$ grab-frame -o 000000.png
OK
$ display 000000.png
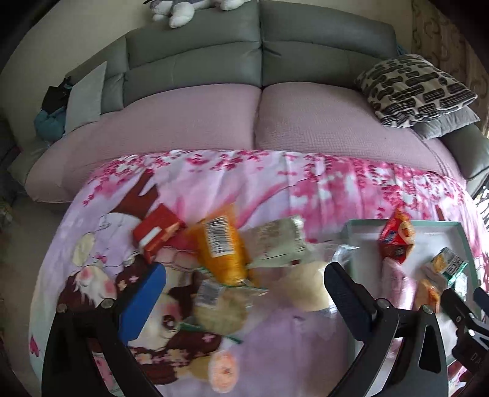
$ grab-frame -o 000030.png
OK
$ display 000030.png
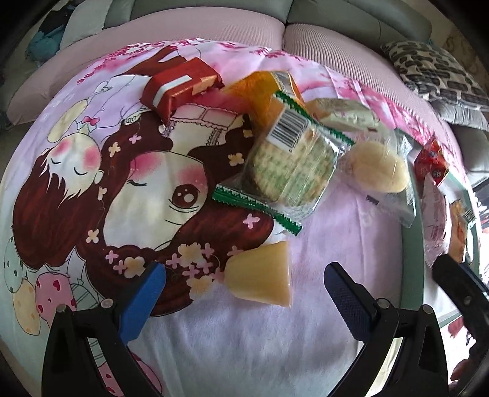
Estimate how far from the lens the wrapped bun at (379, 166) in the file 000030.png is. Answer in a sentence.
The wrapped bun at (379, 166) in the file 000030.png sits about 110 millimeters away.
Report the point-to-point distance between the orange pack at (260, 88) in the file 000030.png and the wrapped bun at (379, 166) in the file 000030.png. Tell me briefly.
About 108 millimeters.
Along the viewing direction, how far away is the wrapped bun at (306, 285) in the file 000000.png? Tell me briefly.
Looks like 149 millimeters.
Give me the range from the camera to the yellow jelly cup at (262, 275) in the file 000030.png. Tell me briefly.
Somewhere near 95 millimeters.
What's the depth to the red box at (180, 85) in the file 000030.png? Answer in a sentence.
The camera is 135 millimeters from the red box at (180, 85) in the file 000030.png.
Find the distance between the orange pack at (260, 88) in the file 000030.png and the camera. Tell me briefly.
Estimated at 124 millimeters.
